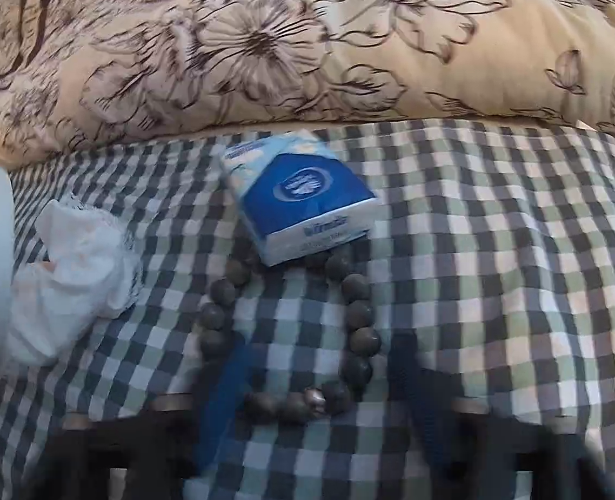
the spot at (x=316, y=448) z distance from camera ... 10.0cm
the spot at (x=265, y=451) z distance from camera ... 10.0cm
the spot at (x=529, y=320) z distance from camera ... 10.5cm
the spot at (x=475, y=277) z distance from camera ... 12.3cm
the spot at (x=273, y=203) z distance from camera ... 13.3cm
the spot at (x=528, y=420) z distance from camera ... 8.4cm
